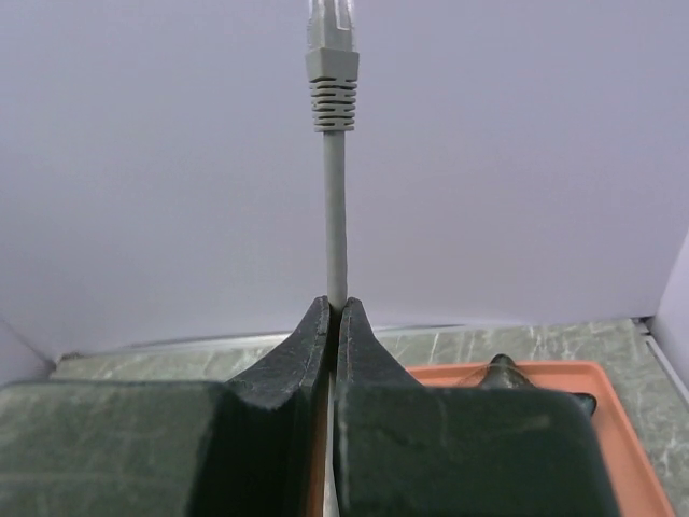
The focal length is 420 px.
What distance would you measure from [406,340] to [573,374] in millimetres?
271

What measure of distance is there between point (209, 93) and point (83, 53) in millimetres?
157

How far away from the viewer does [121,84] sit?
0.537 metres

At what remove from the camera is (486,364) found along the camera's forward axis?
655 mm

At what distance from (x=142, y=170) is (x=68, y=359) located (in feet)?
1.745

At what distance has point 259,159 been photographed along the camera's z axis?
59.0cm

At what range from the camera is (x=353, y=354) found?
0.092 metres

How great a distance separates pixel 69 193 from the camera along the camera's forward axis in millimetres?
649

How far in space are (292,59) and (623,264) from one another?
0.573 meters

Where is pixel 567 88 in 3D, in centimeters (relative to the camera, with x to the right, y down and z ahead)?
(25.4, -19.7, 49.4)

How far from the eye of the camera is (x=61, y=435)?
3.1cm

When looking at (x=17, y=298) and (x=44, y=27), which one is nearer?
(x=44, y=27)

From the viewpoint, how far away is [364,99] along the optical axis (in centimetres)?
52.5

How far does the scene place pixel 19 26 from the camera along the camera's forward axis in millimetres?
503

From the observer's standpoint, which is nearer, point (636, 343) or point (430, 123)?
point (430, 123)

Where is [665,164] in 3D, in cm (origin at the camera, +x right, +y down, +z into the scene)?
(40.7, -11.9, 54.4)

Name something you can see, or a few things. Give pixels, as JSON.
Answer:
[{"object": "grey Ethernet cable", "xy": [336, 215]}]

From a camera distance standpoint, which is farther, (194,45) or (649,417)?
(649,417)
